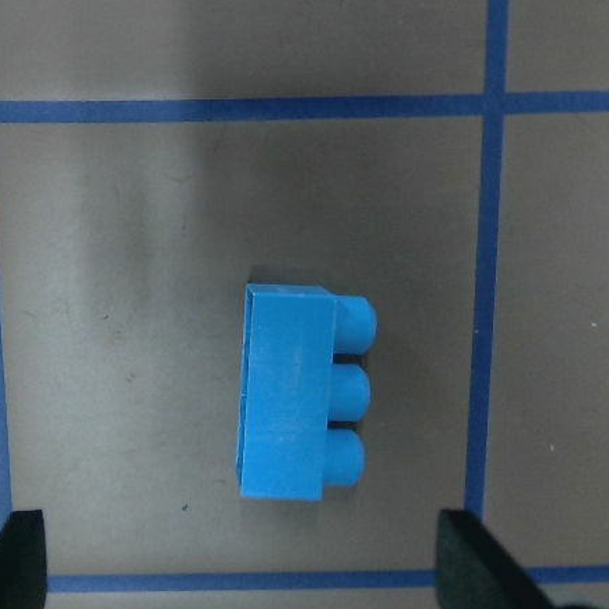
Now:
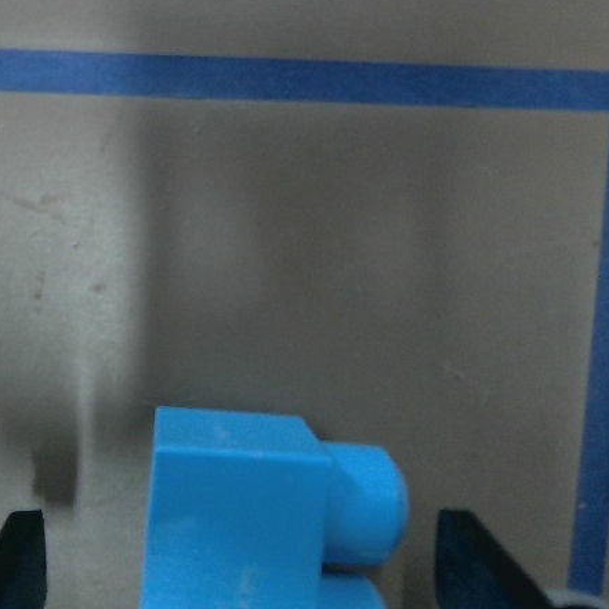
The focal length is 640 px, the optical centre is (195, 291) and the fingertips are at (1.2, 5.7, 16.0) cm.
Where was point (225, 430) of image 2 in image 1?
[283, 289]
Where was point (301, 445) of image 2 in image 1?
[322, 293]
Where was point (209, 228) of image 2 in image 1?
[259, 189]
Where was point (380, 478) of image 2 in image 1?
[363, 311]
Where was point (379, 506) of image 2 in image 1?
[362, 324]
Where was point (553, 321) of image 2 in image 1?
[454, 229]
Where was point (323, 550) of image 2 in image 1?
[335, 345]
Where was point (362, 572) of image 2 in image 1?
[354, 361]
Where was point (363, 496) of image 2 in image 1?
[354, 319]
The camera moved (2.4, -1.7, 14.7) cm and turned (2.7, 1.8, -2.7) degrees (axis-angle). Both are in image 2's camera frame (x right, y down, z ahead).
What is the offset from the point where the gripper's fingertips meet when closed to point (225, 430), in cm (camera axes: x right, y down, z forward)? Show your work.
Match in image 1: (283, 289)
Lens distortion: small
Corrected for the turn = (283, 289) rotated by (-2.7, -1.8, 2.7) degrees = (262, 323)
Shift in y = 323 − 430 = -107 px
Pixels from centre = 323 − 291 = 32 px
Depth = (focal length × move down − pixels from centre × move ahead) ÷ shift = (640 × (-1.7) − 32 × 14.7) ÷ (-107) = (-1088 − 470.4) ÷ (-107) = -1558.4 ÷ (-107) = 14.6 cm
Right of the camera = (x − centre x) × depth ÷ focal length = (225 − 195) × 14.6 ÷ 640 = 0.7 cm
Down from the camera = (y − centre y) × depth ÷ focal length = (430 − 291) × 14.6 ÷ 640 = 3.2 cm
Offset = (right, down, depth) − fingertips = (0.7, 3.2, 14.6) − (1.2, 5.7, 16.0) = (-0.5, -2.5, -1.4) cm
Between the fingers? no
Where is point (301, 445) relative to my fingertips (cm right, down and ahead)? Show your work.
Match in image 1: (322, 293)
Lens distortion: small
Corrected for the turn = (322, 293) rotated by (-2.7, -1.8, 2.7) degrees = (300, 329)
Shift in y = 329 − 445 = -116 px
Pixels from centre = 329 − 291 = 38 px
Depth = (focal length × move down − pixels from centre × move ahead) ÷ shift = (640 × (-1.7) − 38 × 14.7) ÷ (-116) = (-1088 − 558.6) ÷ (-116) = -1646.6 ÷ (-116) = 14.2 cm
Right of the camera = (x − centre x) × depth ÷ focal length = (301 − 195) × 14.2 ÷ 640 = 2.4 cm
Down from the camera = (y − centre y) × depth ÷ focal length = (445 − 291) × 14.2 ÷ 640 = 3.4 cm
Offset = (right, down, depth) − fingertips = (2.4, 3.4, 14.2) − (1.2, 5.7, 16.0) = (1.2, -2.3, -1.8) cm
Between the fingers? no
